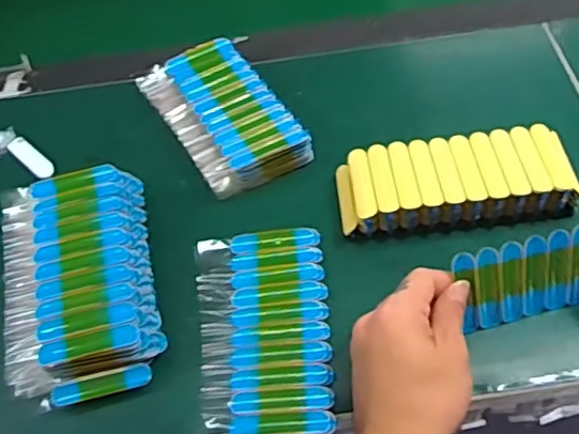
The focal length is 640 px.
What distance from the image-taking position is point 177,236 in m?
0.507

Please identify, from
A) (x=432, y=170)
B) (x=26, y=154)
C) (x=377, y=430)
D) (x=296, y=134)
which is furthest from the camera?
(x=26, y=154)

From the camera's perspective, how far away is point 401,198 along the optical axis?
45.4cm

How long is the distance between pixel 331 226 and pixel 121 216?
154 millimetres

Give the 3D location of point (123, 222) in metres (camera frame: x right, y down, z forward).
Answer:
(-0.118, 0.004, 0.466)

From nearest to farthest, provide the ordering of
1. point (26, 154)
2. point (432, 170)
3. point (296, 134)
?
point (432, 170)
point (296, 134)
point (26, 154)

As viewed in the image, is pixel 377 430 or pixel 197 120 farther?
pixel 197 120

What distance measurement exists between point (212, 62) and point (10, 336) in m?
0.292

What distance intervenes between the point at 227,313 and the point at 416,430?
6.43 inches

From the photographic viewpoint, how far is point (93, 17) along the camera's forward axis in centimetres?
133.1

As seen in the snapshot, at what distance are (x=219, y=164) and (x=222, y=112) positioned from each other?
0.056m

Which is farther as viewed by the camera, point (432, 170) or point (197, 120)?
point (197, 120)

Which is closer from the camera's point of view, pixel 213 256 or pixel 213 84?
pixel 213 256

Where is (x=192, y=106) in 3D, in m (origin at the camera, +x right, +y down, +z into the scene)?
(-0.083, -0.094, 0.555)

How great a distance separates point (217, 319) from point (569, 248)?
0.784 feet

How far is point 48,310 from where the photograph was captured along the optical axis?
43.0 cm

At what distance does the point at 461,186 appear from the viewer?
45.4cm

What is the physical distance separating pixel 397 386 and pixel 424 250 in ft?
0.468

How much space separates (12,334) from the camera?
0.421 meters

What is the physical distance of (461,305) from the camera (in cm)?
39.1

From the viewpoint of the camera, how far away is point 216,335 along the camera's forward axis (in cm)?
44.4

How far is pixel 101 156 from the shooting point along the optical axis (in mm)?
574

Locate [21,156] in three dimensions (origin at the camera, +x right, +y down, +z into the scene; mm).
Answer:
(-231, -52, 567)
